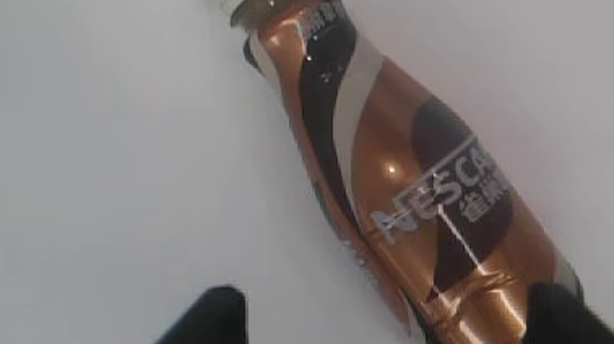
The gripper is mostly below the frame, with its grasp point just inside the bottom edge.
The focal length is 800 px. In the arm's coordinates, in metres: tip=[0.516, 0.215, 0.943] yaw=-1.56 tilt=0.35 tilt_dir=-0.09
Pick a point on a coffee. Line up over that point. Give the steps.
Coffee: pixel (392, 190)
Going straight down, the gripper lands at: (364, 228)
Offset right in the picture ≈ 0.009 m
Offset up in the picture ≈ 0.013 m
Picture right, in the arm's axes = (cos(yaw), sin(yaw)) = (cos(-1.56), sin(-1.56)) = (0.011, -1.000)
Picture up, in the arm's axes = (-sin(yaw), cos(yaw)) = (1.000, 0.011)
Move = offset right × picture right + offset up × picture up = 0.009 × (0.011, -1.000) + 0.013 × (1.000, 0.011) = (0.013, -0.009) m
New position = tip + move = (0.516, 0.215) + (0.013, -0.009) = (0.529, 0.206) m
Length of the move = √(0.013² + (-0.009)²) = 0.016 m
Lined up before moving (within 0.02 m)? 0.016 < 0.02, so yes
